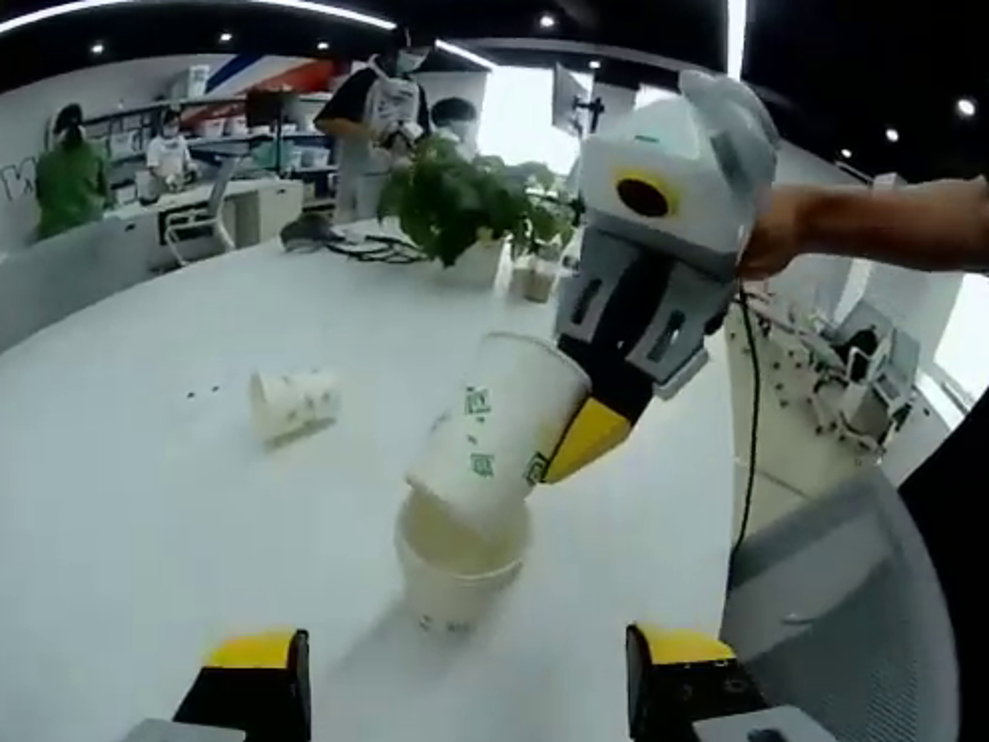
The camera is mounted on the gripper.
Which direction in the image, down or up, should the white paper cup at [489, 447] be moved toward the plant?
Up

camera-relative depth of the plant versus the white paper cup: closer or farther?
Farther

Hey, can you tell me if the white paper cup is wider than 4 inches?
No

